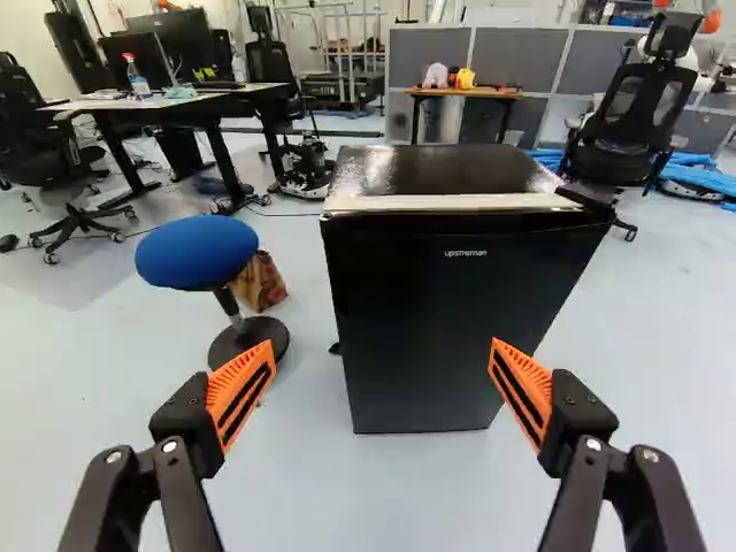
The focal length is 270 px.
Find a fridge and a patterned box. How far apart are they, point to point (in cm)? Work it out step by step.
Fridge: at (443, 317), depth ≈ 54.7 cm
Patterned box: at (259, 285), depth ≈ 124.1 cm
Offset in the image plane ≈ 67.4 cm
Depth offset = 124.1 - 54.7 = 69.4 cm
Distance = √(offset in the image plane² + depth offset²) = √(67.4² + 69.4²) = 96.7 cm
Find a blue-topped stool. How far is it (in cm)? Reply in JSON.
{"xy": [199, 252], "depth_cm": 69.7}
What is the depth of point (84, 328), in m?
1.249
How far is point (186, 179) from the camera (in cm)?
274.1
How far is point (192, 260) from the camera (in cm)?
68.5
